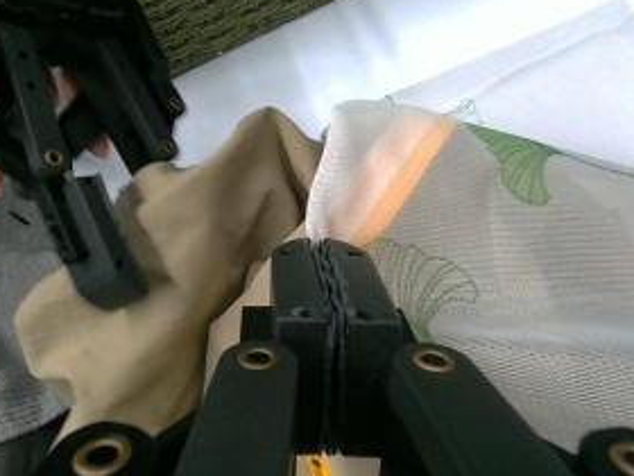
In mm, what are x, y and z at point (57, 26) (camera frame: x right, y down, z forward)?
(-92, -75, 165)

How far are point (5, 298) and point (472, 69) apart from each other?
0.425 meters

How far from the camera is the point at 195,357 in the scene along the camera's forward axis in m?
0.175

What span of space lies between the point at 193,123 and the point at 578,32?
0.234 metres

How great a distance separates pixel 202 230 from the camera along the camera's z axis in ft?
0.564

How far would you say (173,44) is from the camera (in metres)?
0.329

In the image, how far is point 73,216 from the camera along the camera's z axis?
141 millimetres

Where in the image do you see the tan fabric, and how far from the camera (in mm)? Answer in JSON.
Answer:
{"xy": [173, 266], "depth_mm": 169}

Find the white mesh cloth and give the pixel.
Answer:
[558,252]

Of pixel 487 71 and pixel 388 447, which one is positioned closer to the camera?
pixel 388 447

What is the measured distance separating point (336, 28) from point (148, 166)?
211 mm

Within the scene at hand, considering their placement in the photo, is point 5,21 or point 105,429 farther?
point 5,21

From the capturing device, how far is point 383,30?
326mm

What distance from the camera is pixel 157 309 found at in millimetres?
168

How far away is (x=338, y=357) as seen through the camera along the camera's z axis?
8.5cm

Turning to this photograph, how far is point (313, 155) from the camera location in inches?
7.36

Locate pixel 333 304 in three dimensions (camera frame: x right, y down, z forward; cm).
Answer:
(0.3, 1.2, 8.9)

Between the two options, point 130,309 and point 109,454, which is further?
point 130,309

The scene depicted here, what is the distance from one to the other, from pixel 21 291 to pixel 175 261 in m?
0.338
